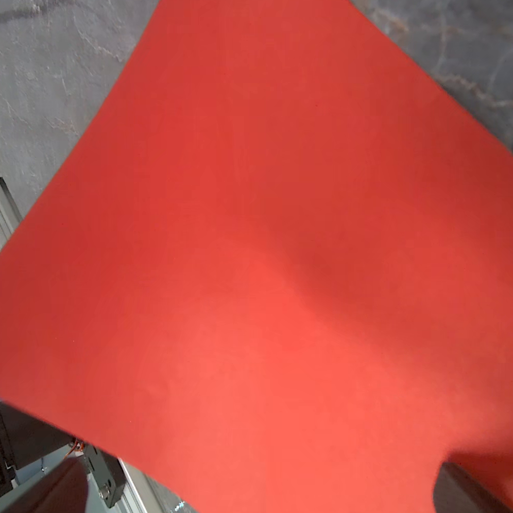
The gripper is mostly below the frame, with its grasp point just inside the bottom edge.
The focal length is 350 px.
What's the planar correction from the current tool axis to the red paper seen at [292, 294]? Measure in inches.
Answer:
To center the red paper seen at [292, 294] on the tool axis, the gripper moves 0.4 inches to the right and 1.3 inches up.
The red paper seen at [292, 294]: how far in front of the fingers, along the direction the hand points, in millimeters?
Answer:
The approach-axis offset between the TCP and the red paper seen at [292, 294] is 41 millimeters.
